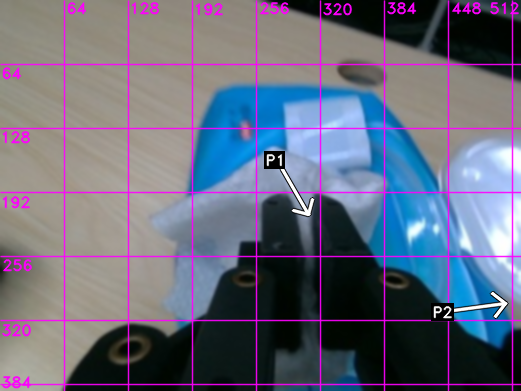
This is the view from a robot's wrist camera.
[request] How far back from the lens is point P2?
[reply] 20.3cm
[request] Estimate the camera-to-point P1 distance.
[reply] 9.8cm
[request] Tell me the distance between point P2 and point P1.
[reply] 17.6cm
